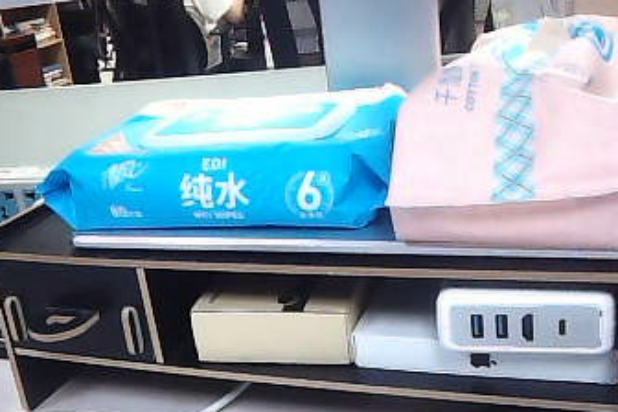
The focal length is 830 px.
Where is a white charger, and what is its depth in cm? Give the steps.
Location: (480, 320)
Endpoints: (436, 319), (614, 322)
Size in pixels = sqrt((614 - 436)^2 + (322 - 319)^2) = 178 px
True size ≈ 7.8 cm
Depth = focal length * true size / size in pixels = 830 * 7.8 / 178 = 36.4 cm
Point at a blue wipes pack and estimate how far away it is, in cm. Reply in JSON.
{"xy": [276, 160], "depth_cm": 41.6}
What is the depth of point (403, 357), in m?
0.433
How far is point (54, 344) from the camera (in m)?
0.502
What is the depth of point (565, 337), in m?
0.384
